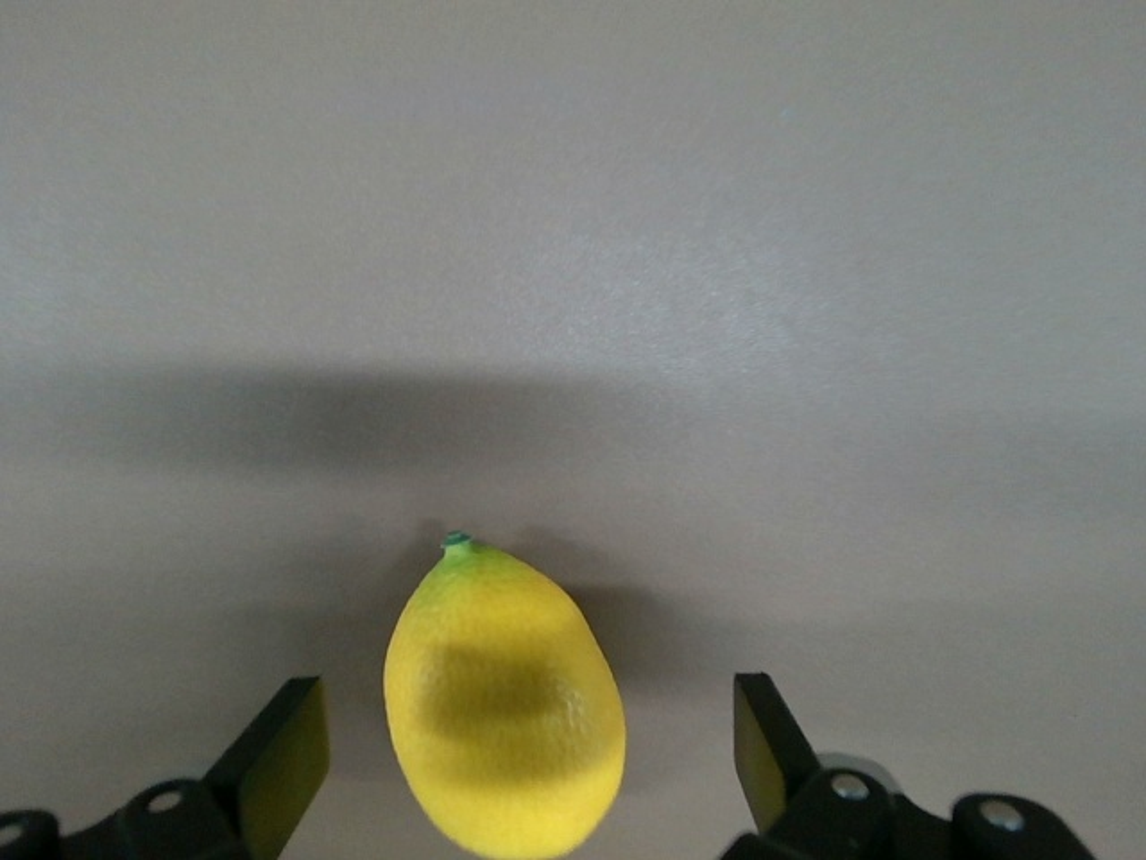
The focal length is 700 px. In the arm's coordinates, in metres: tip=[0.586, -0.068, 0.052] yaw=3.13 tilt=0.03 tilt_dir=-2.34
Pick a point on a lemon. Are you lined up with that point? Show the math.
Lemon: at (507, 705)
Spot straight below the gripper: (533, 670)
Gap right in the picture ~ -0.007 m
Gap up in the picture ~ -0.007 m
Picture right, in the arm's axes = (cos(yaw), sin(yaw)) = (cos(3.13), sin(3.13)) = (-1.000, 0.012)
Picture up, in the arm's axes = (-sin(yaw), cos(yaw)) = (-0.012, -1.000)
Move = gap right * picture right + gap up * picture up = -0.007 * (-1.000, 0.012) + (-0.007) * (-0.012, -1.000) = (0.007, 0.007) m
Goal = tip + move = (0.586, -0.068) + (0.007, 0.007) = (0.593, -0.061) m
Length of the move = sqrt(0.007**2 + 0.007**2) = 0.010 m
Lined up (within 0.02 m)? 0.010 < 0.02, so yes
